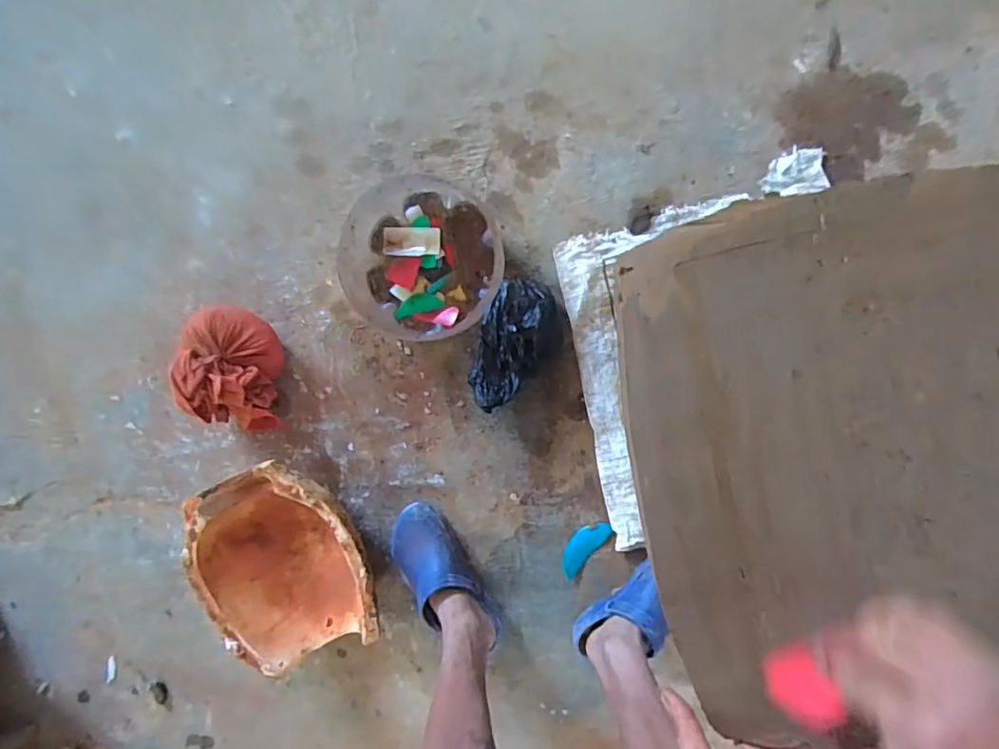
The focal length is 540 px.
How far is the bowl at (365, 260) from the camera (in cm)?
87.0
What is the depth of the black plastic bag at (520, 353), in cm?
87.5
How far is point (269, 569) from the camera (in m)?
0.867
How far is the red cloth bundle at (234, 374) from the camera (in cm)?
90.7
